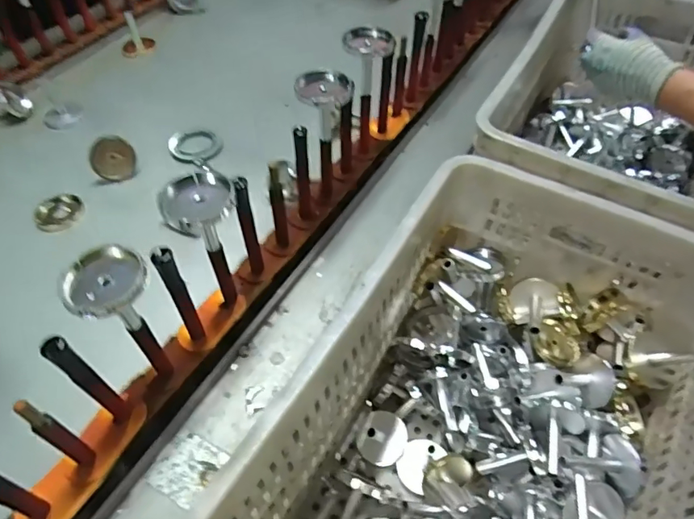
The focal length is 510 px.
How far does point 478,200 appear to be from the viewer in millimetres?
615

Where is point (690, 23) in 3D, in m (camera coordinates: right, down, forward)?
(0.572, -0.393, 0.844)

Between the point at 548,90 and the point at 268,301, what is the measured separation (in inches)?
28.19

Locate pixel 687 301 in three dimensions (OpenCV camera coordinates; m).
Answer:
(0.383, 0.048, 0.569)

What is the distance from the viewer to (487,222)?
63.8 cm

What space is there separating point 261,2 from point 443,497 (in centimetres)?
100.0

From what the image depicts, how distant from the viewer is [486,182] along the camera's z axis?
0.598 m

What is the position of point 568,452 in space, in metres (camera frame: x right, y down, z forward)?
(0.260, 0.227, 0.596)

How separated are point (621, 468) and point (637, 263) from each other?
0.789ft

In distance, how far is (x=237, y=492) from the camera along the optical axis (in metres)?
0.388

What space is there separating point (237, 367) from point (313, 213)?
0.725 feet

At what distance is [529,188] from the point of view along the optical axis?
0.582 meters

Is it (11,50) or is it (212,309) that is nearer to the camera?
(212,309)

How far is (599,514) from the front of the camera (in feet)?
1.685

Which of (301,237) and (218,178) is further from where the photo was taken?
(301,237)

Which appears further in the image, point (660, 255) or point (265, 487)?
point (660, 255)

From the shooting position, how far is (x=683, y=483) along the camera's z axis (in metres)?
0.444

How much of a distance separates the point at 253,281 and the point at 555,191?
0.360 metres

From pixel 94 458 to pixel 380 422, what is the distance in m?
0.333

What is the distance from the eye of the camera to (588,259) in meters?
0.592

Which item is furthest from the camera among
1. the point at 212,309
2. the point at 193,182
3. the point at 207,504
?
the point at 212,309

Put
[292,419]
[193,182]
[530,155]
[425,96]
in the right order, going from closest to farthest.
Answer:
[292,419]
[193,182]
[530,155]
[425,96]

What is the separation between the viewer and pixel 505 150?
2.102 feet
